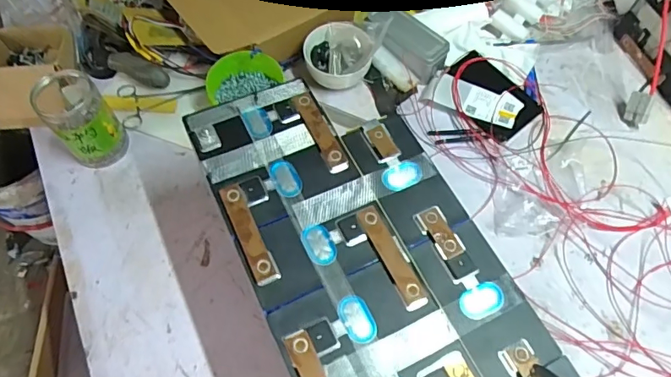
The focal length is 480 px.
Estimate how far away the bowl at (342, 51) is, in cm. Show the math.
Endpoints: (303, 54), (373, 54)
Actual span ~ 11.9 cm
Apparent span = 373 - 303 = 70 px
Depth = focal length * actual span / apparent span = 480 * 11.9 / 70 = 81.6 cm
